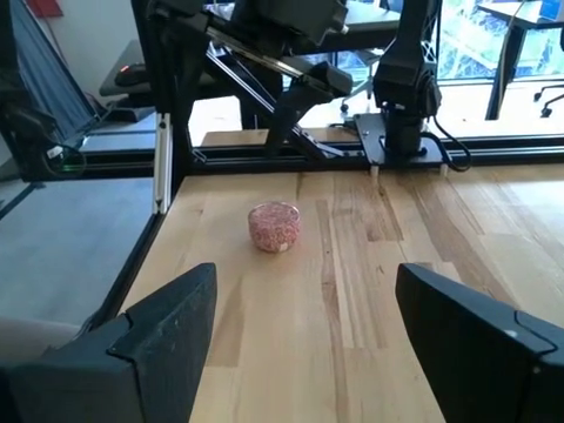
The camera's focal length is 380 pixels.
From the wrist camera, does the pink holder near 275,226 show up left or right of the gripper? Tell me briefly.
Left, that's it.
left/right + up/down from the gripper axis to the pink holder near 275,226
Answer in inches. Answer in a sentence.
It's 0.5in to the left and 4.5in down in the gripper's frame.
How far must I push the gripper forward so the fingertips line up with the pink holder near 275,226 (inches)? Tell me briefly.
Estimated 12.2in.
